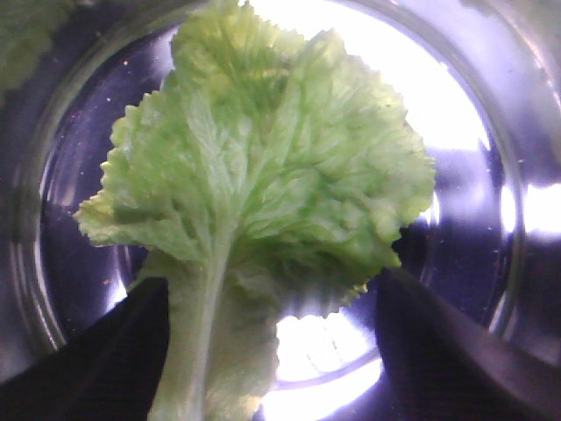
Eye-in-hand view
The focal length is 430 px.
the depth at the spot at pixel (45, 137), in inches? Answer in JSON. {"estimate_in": 6.7}
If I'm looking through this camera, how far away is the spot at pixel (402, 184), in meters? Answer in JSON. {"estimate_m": 0.156}
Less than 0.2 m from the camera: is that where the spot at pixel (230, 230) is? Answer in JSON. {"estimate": true}
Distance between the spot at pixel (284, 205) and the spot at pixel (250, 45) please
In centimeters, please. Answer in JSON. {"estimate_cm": 5.4}
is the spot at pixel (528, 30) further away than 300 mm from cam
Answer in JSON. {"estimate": false}
